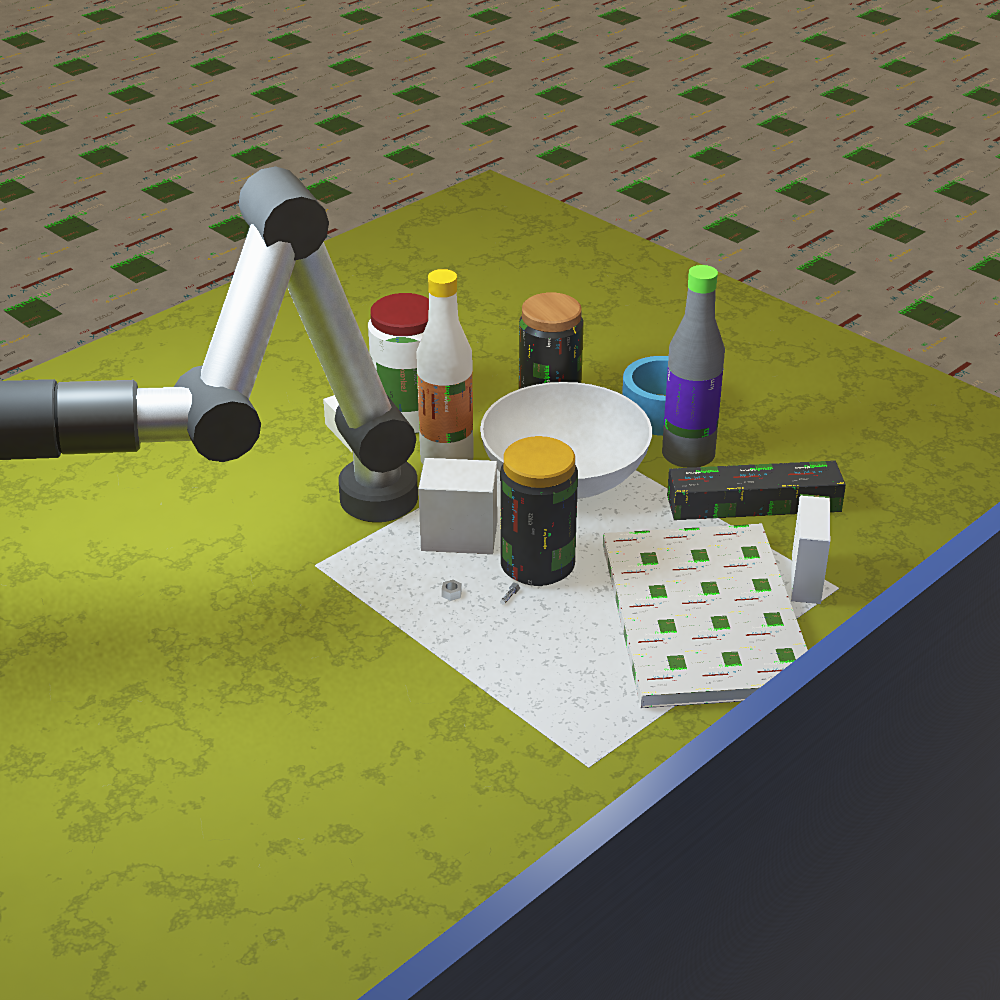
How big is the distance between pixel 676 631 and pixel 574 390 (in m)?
0.382

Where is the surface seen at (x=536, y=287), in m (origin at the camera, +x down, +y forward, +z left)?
(-0.278, 2.187, -0.048)

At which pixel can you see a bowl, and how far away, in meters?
[577,422], 1.894 meters

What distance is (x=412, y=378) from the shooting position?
73.37 inches

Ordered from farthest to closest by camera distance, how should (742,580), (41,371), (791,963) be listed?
1. (41,371)
2. (742,580)
3. (791,963)

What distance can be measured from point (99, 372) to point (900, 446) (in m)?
0.953

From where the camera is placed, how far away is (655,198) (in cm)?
446.9

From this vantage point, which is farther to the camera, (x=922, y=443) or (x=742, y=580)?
(x=922, y=443)

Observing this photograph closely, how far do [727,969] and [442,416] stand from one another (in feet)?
2.406

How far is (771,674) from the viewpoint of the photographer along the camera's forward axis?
156.7cm

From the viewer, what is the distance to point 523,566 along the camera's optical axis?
66.06 inches

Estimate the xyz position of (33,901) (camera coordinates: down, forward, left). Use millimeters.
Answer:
(330, 1374, 384)

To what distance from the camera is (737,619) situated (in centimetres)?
163.0

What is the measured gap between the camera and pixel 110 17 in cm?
553.1

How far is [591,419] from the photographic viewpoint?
1.891m

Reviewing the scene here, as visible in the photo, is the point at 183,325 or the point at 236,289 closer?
the point at 236,289

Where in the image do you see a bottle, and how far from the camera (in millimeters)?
[694,377], 1791 millimeters

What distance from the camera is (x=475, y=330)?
2100mm

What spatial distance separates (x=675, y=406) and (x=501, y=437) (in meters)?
0.196
